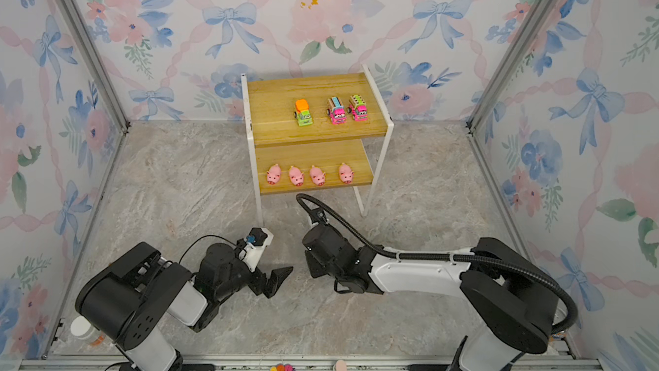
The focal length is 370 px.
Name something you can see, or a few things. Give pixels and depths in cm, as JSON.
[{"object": "wooden two-tier shelf white frame", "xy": [319, 132], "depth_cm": 75.3}]
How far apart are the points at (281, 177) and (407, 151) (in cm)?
48.7
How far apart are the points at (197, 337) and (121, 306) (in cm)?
40.8
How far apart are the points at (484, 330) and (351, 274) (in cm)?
21.6
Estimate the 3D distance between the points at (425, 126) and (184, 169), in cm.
79.1
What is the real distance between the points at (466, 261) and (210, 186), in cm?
73.0
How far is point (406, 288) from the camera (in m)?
0.599
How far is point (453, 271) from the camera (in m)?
0.507
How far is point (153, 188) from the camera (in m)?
1.068
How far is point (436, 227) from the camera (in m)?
0.989
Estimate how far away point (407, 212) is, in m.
1.018
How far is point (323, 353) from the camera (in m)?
0.796
